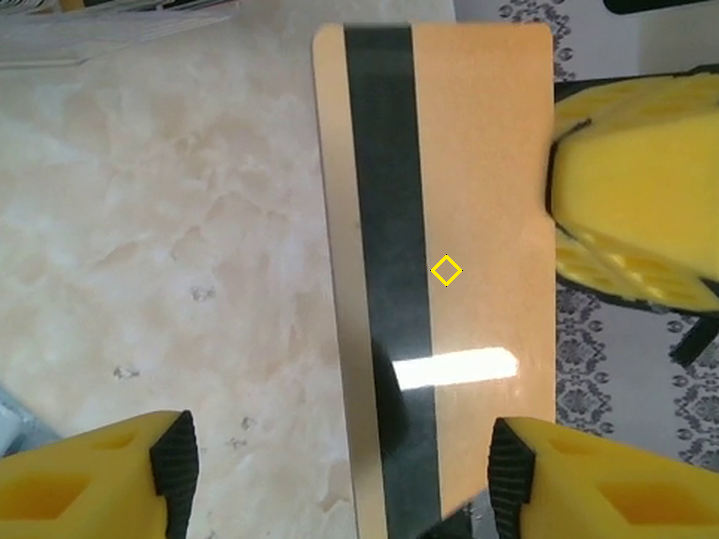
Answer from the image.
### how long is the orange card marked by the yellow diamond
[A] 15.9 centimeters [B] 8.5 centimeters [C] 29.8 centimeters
[B]

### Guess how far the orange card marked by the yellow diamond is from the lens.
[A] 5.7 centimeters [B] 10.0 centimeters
[B]

